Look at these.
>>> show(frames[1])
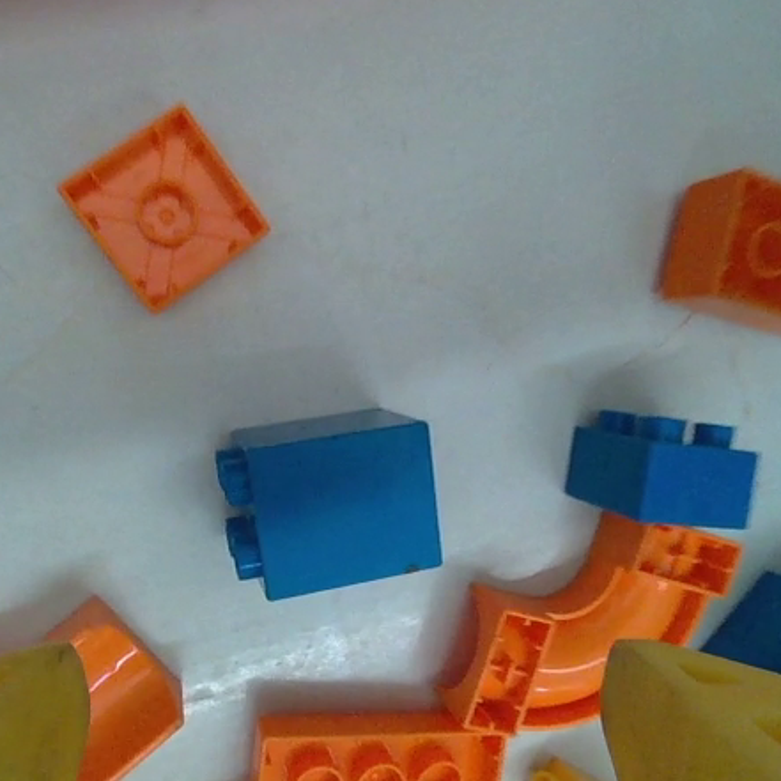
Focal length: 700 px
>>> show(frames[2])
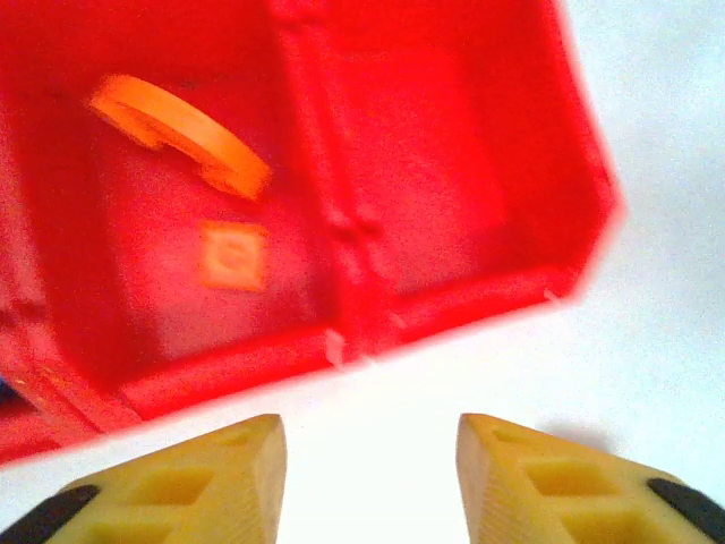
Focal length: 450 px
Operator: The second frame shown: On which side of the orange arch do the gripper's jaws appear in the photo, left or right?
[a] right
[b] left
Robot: a
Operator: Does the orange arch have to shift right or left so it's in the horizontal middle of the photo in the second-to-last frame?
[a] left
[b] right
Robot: a
